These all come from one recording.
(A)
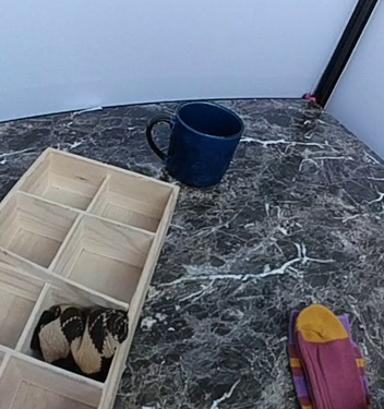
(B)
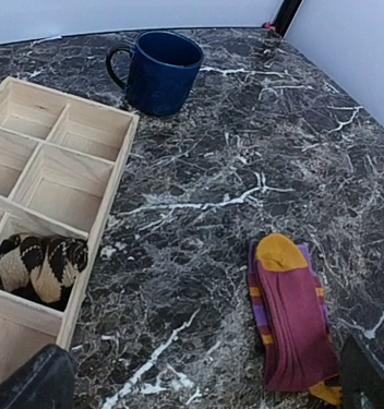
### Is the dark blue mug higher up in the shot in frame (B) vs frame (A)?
yes

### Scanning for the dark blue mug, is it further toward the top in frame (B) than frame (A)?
yes

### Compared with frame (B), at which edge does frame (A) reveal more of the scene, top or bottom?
top

